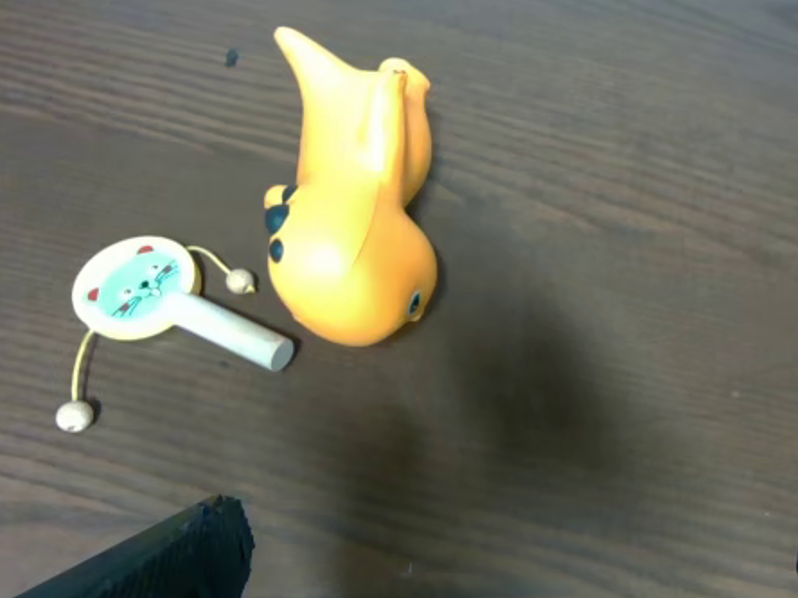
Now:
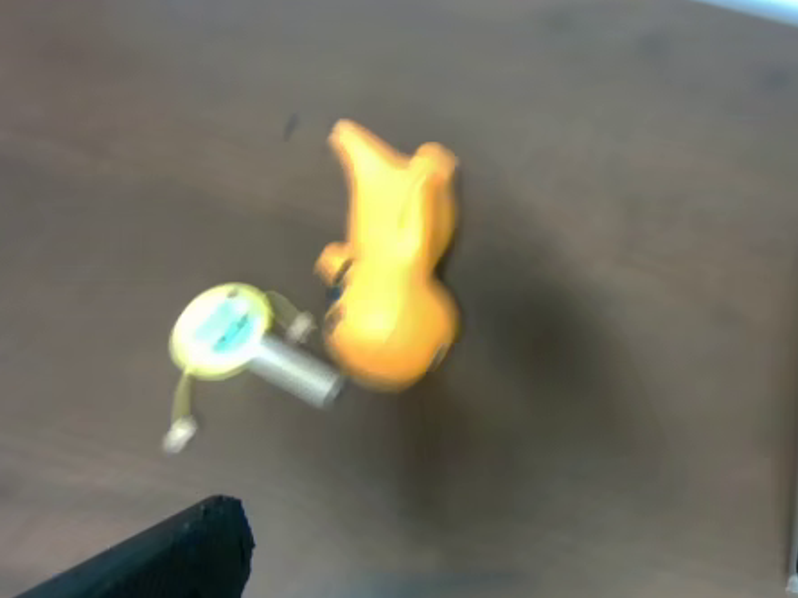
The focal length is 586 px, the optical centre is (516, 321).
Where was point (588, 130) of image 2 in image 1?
[586, 62]
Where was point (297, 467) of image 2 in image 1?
[232, 456]
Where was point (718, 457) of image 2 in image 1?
[765, 429]
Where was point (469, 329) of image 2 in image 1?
[450, 283]
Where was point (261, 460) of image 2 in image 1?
[184, 448]
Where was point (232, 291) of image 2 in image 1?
[146, 245]
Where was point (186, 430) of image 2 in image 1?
[84, 411]
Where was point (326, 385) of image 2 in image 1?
[270, 351]
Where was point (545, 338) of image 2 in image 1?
[545, 292]
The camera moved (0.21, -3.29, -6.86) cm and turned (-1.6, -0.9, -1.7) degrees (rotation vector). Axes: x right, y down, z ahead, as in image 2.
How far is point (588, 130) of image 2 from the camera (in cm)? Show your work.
In image 1: (586, 62)
Lens distortion: small
Without the rotation = (586, 62) rotated by (1.6, 0.9, 1.7) degrees = (604, 44)
Parallax in y = 44 - 130 = -86 px
Pixels from centre = 44 - 321 = -277 px
Depth = (focal length * move down - pixels from centre * move ahead) / parallax = (586 * (-3.29) - (-277) * (-6.86)) / (-86) = (-1927.94 - 1900.22) / (-86) = -3828.16 / (-86) = 44.5 cm
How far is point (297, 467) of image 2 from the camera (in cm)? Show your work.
In image 1: (232, 456)
Lens distortion: small
Without the rotation = (232, 456) rotated by (1.6, 0.9, 1.7) degrees = (241, 430)
Parallax in x = 241 - 297 = -56 px
Pixels from centre = 241 - 516 = -275 px
Depth = (focal length * move right - pixels from centre * move ahead) / parallax = (586 * 0.21 - (-275) * (-6.86)) / (-56) = (123.06 - 1886.5) / (-56) = -1763.44 / (-56) = 31.5 cm
